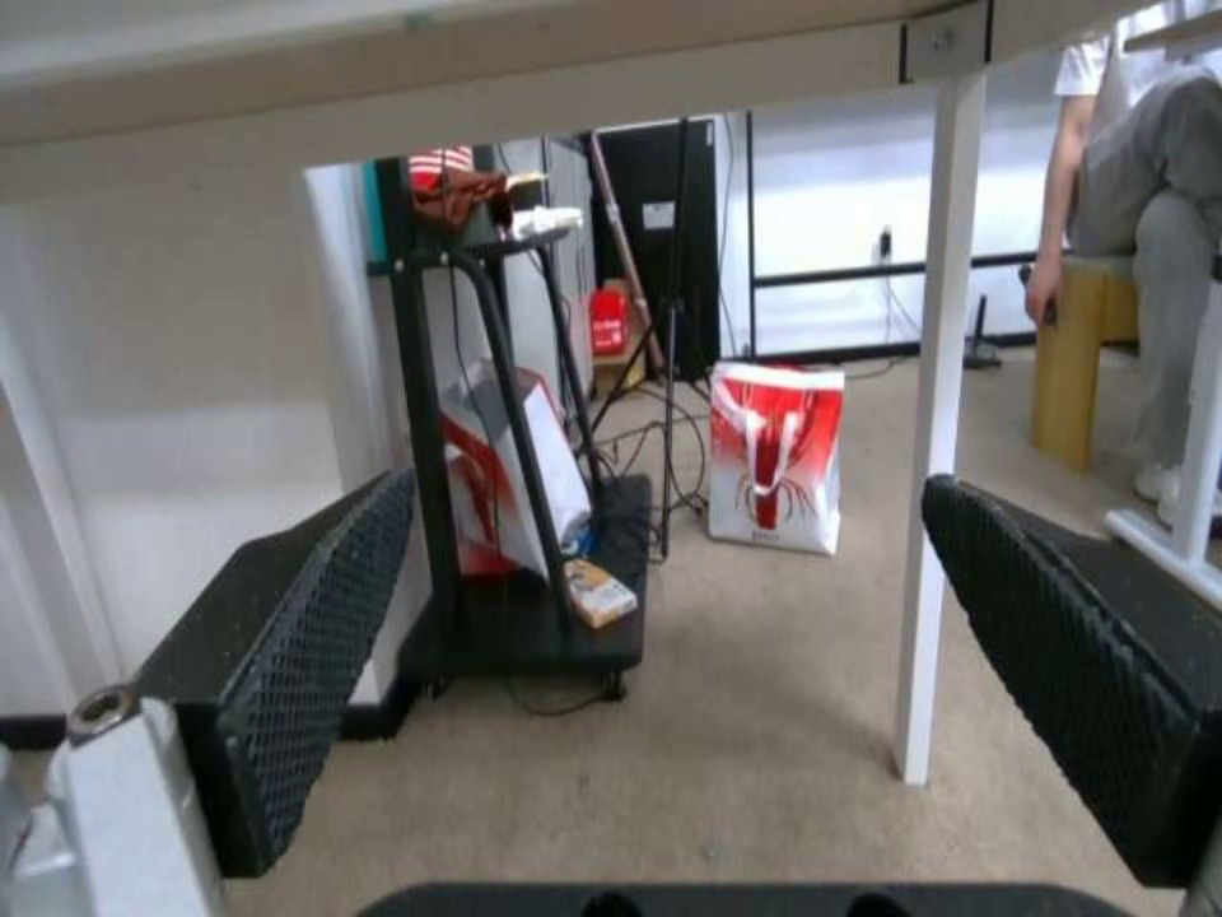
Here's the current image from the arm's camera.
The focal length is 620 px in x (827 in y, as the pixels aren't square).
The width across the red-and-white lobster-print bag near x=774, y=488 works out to 1 ft.
